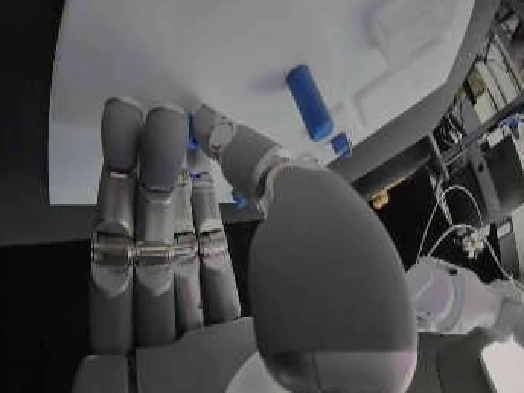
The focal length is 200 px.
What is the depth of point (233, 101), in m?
0.131
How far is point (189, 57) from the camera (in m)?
0.090
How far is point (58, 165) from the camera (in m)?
0.114
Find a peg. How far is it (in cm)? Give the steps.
Position in the image: (309, 101)
Edge pixels: (294, 69), (325, 138)
Span in pixels = sqrt((325 - 294)^2 + (138 - 69)^2) = 76 px
Real span ≈ 4.0 cm
Depth = focal length * real span / span in pixels = 200 * 4.0 / 76 = 10.5 cm
